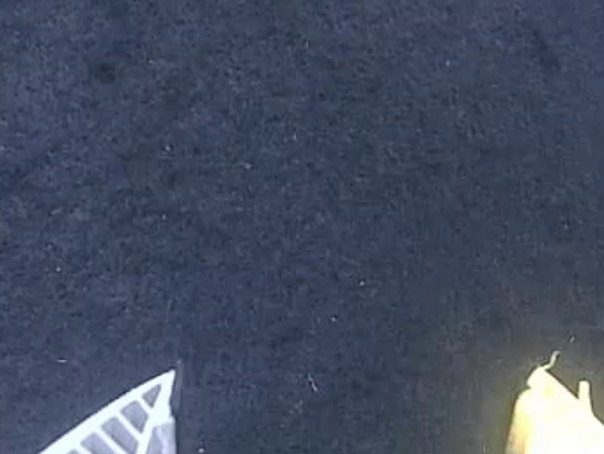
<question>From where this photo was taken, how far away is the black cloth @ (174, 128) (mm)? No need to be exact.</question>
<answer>Roughly 199 mm from the viewpoint.</answer>
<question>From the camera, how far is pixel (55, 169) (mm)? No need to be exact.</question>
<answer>181 mm from the camera.</answer>
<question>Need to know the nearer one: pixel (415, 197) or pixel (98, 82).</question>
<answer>Pixel (98, 82) is closest.</answer>
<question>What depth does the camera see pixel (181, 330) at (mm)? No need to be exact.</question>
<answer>Maybe 179 mm.</answer>
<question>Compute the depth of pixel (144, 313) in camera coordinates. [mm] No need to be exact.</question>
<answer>177 mm or so.</answer>
